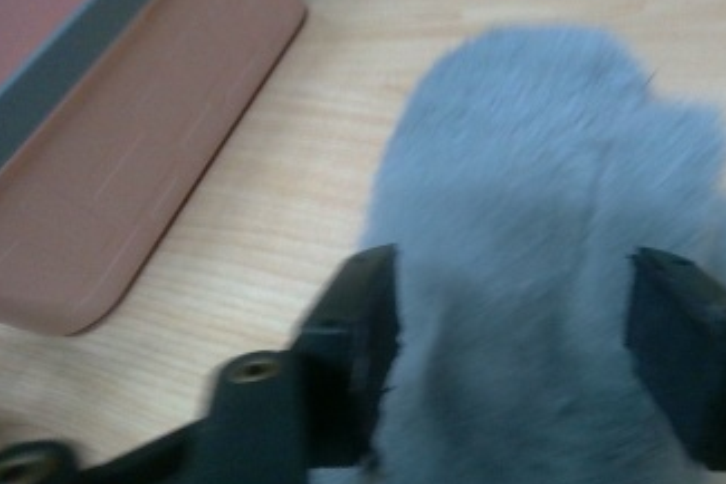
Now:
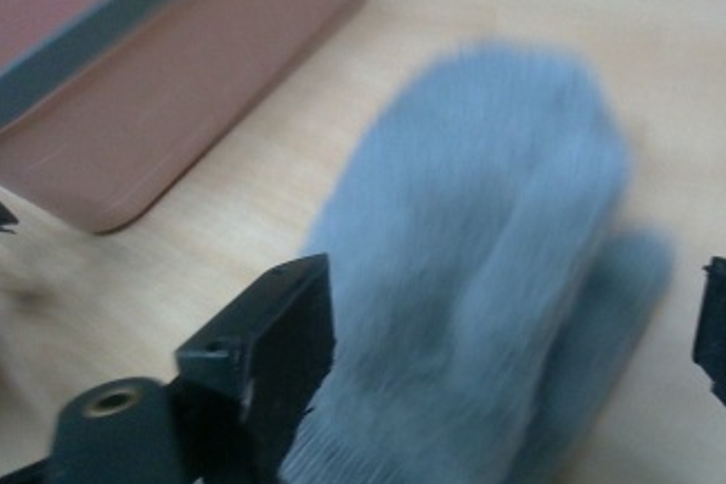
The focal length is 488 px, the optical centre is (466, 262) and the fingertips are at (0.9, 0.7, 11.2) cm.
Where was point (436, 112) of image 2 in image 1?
[467, 107]
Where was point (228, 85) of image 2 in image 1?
[188, 137]
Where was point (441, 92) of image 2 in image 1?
[465, 86]
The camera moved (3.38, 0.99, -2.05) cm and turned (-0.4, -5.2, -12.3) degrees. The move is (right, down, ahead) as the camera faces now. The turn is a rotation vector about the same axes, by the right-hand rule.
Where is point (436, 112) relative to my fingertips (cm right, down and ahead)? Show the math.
In image 1: (467, 107)
Lens distortion: small
Without the rotation = (467, 107) rotated by (0.4, 5.2, 12.3) degrees = (545, 111)
Disparity in x = 545 - 436 = 109 px
Pixels from centre = 545 - 466 = 79 px
Depth = (focal length · move right - pixels from centre · move ahead) / disparity = (488 · 3.38 - 79 · (-2.05)) / 109 = (1649.44 - (-161.95)) / 109 = 1811.39 / 109 = 16.6 cm
Right of the camera = (x - centre x) · depth / focal length = (436 - 466) · 16.6 / 488 = -1.0 cm
Down from the camera = (y - centre y) · depth / focal length = (112 - 262) · 16.6 / 488 = -5.1 cm
From the fingertips = (right, down, depth) - fingertips = (-1.0, -5.1, 16.6) - (0.9, 0.7, 11.2) = (-1.9, -5.8, 5.4) cm
Is that point where the fingertips would close? no
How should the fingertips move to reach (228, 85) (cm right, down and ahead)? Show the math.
In image 1: (188, 137)
Lens distortion: small
Without the rotation = (188, 137) rotated by (0.4, 5.2, 12.3) degrees = (274, 89)
Disparity in x = 274 - 228 = 46 px
Pixels from centre = 274 - 466 = -192 px
Depth = (focal length · move right - pixels from centre · move ahead) / disparity = (488 · 3.38 - (-192) · (-2.05)) / 46 = (1649.44 - 393.6) / 46 = 1255.84 / 46 = 27.3 cm
Right of the camera ≈ -13.4 cm
Down from the camera ≈ -10.1 cm
From the fingertips = (right, down, depth) - fingertips = (-13.4, -10.1, 27.3) - (0.9, 0.7, 11.2) = (-14.3, -10.8, 16.1) cm
Is that point where the fingertips would close? no
